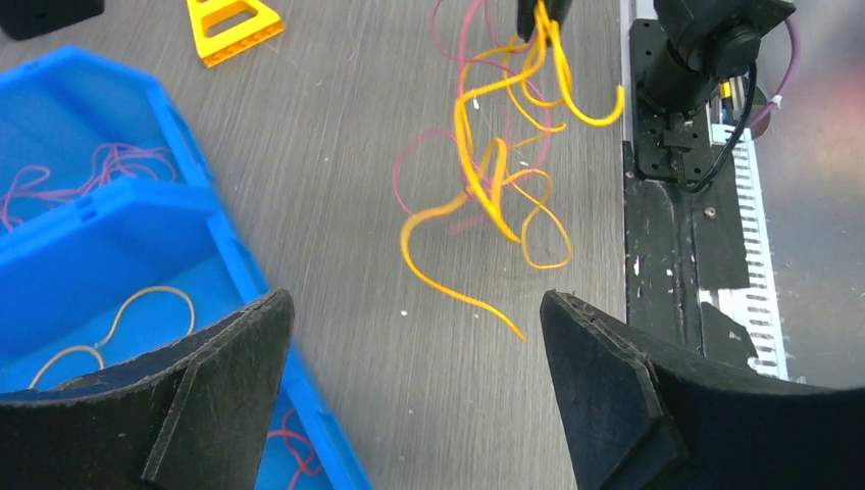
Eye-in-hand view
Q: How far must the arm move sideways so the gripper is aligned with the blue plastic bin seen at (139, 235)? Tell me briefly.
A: 217 mm to the left.
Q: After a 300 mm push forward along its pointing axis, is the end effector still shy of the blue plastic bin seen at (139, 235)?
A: no
